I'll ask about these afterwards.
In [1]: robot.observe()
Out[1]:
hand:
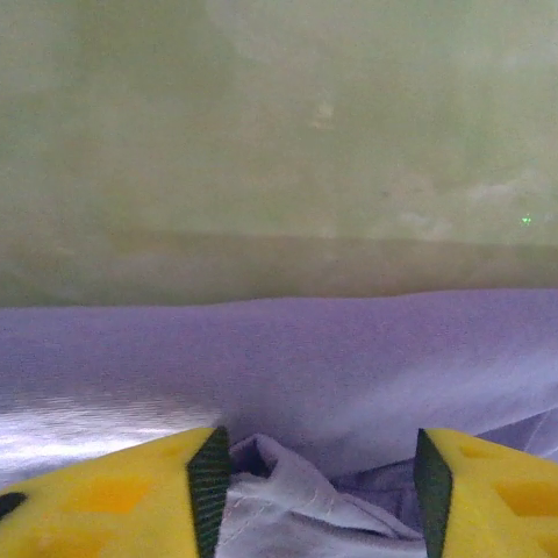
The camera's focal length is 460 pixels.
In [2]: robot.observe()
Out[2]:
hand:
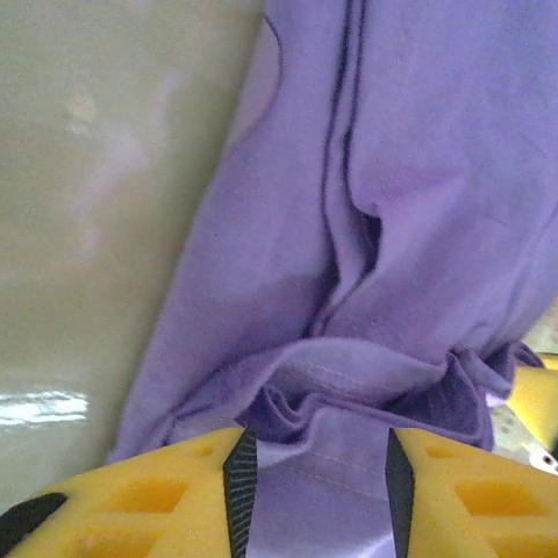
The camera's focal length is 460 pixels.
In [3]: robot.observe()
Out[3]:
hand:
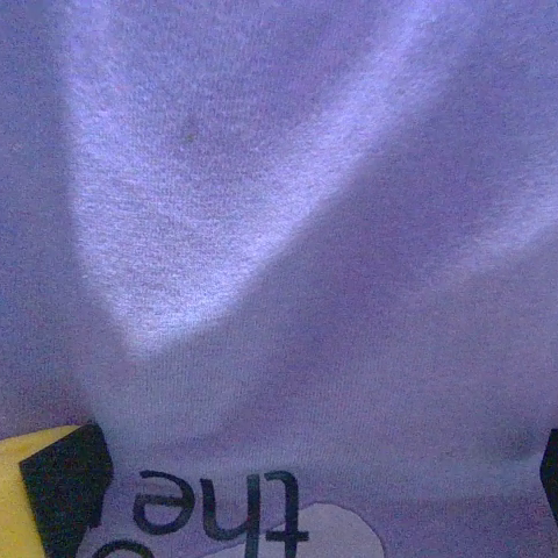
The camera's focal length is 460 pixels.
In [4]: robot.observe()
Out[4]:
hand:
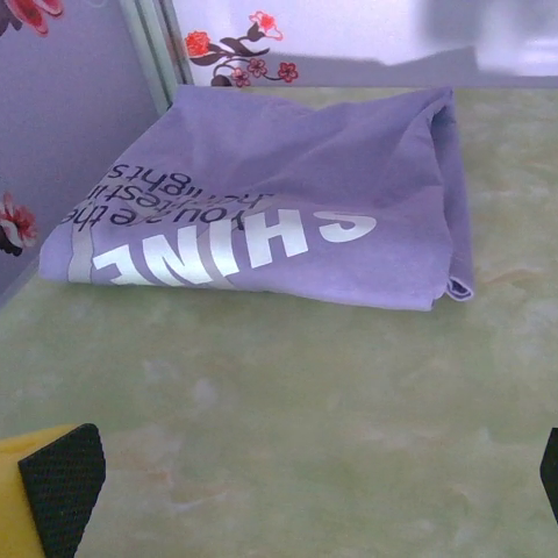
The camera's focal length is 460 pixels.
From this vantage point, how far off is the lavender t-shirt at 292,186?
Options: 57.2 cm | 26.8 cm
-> 26.8 cm
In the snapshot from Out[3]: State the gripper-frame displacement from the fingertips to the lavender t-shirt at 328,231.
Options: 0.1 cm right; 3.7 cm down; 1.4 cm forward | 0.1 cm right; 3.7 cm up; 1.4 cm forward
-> 0.1 cm right; 3.7 cm up; 1.4 cm forward
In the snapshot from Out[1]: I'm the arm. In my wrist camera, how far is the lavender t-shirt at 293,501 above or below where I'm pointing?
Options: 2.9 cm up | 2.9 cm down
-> 2.9 cm down
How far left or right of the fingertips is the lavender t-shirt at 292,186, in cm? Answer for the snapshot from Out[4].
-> 1.8 cm left
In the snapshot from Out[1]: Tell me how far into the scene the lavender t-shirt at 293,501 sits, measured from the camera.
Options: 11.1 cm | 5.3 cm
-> 11.1 cm
